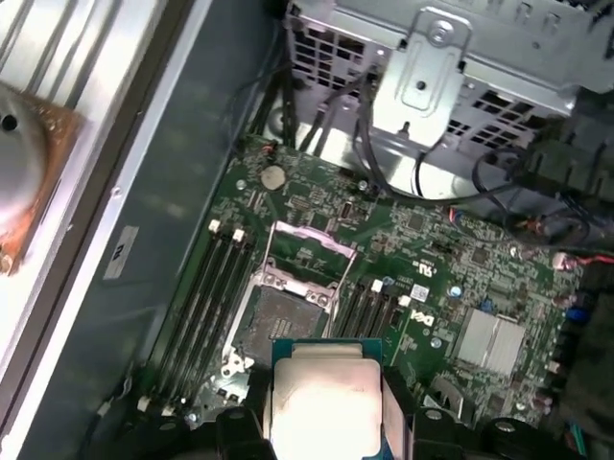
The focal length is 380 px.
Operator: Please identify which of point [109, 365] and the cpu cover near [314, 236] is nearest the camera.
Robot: point [109, 365]
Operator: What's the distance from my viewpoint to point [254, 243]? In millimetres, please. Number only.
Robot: 310
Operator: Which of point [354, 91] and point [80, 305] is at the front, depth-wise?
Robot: point [80, 305]
